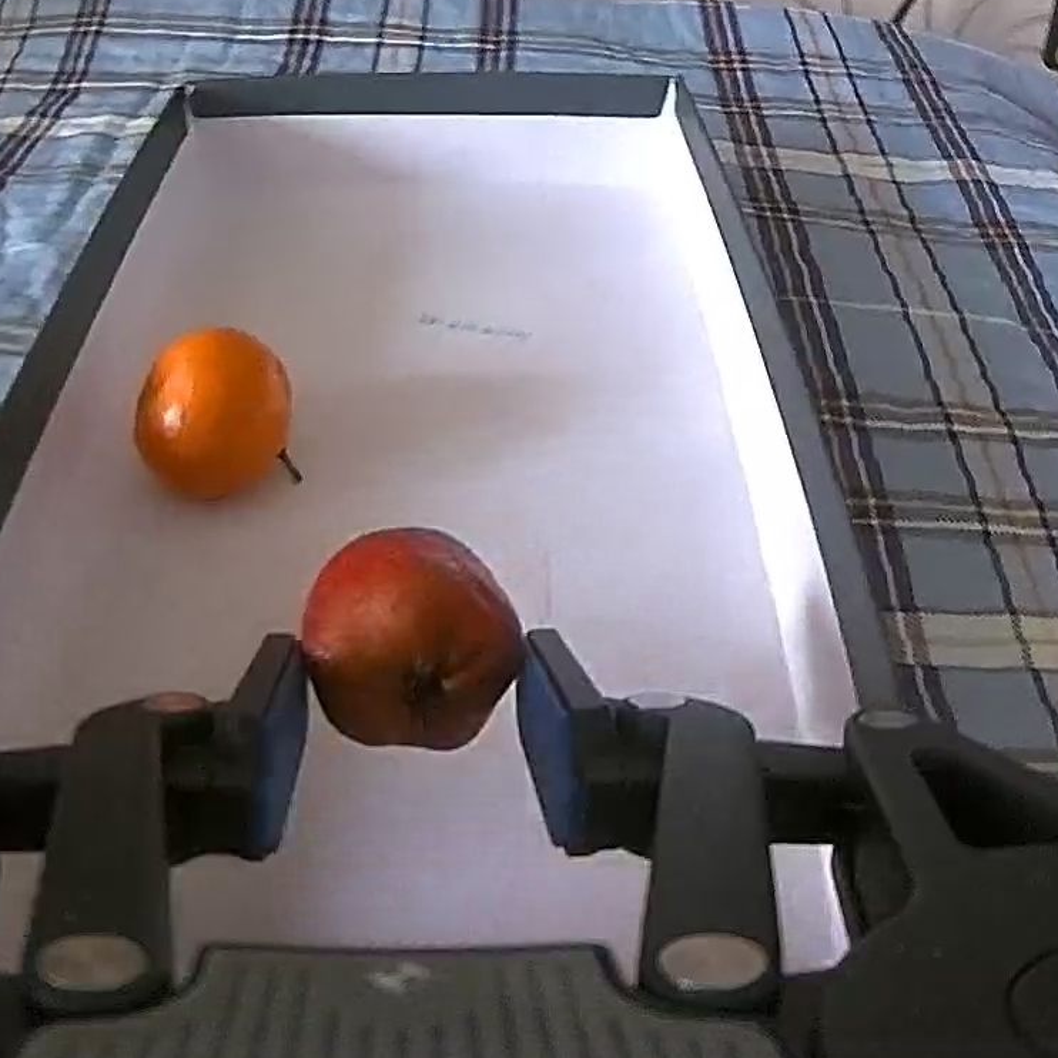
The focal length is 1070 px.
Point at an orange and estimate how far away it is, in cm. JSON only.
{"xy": [217, 394], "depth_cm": 23.4}
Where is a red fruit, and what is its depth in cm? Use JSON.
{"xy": [407, 626], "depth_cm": 13.6}
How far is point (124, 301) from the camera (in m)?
0.28
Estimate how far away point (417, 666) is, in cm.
13.4
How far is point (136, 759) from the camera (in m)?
0.08
